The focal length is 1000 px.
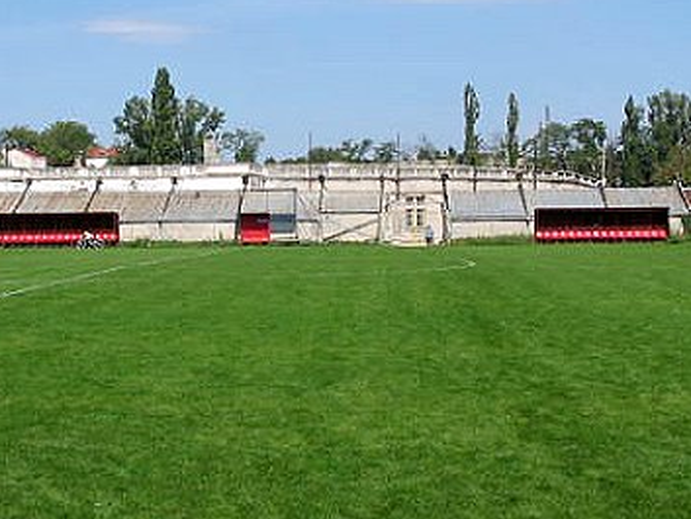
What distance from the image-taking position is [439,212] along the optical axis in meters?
66.8

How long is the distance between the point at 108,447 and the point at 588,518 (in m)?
4.35

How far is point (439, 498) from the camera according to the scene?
792 centimetres

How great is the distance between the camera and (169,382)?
39.8 ft

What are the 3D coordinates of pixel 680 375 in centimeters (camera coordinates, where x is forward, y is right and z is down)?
(1266, 413, 142)

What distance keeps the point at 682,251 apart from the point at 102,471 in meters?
40.4

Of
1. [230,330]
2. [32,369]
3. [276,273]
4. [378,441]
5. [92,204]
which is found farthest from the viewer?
[92,204]

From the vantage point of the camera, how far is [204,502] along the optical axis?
25.5 feet

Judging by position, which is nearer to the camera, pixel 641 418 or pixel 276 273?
pixel 641 418

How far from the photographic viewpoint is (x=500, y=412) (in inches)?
422

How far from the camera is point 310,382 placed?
1222 cm

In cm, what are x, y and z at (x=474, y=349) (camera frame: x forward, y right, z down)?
(1467, 186, 130)

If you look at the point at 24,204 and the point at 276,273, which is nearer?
the point at 276,273

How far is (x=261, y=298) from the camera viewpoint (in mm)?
21868

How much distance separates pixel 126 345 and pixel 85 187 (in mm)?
59977

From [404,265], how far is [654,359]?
21149 mm

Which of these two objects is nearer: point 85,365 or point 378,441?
point 378,441

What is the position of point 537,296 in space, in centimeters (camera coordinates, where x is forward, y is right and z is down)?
(2181, 412, 79)

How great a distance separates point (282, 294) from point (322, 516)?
1540cm

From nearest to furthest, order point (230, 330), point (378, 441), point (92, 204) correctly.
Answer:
1. point (378, 441)
2. point (230, 330)
3. point (92, 204)

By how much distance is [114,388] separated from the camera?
38.7 feet

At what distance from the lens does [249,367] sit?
1324 cm

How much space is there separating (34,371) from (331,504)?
6.47 metres
